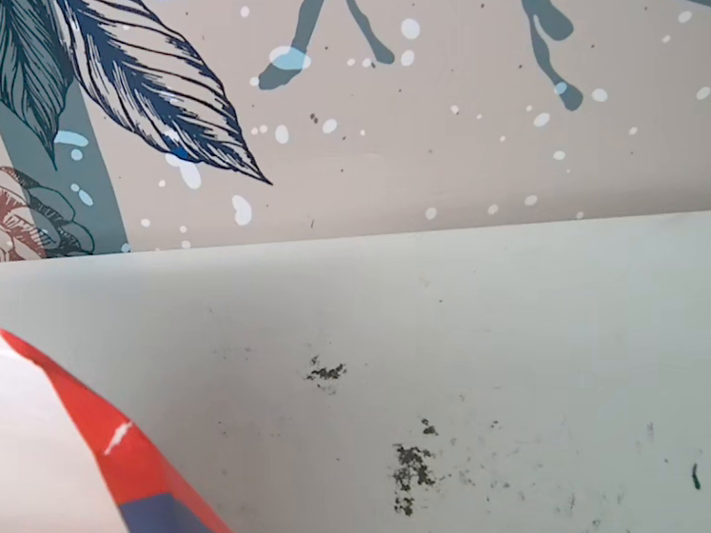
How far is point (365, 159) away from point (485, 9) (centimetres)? 13.2
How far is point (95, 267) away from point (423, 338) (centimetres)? 29.4
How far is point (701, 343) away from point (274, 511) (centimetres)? 30.5
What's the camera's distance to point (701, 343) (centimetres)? 49.5
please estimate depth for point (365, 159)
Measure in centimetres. 55.6
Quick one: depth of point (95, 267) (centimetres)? 55.6
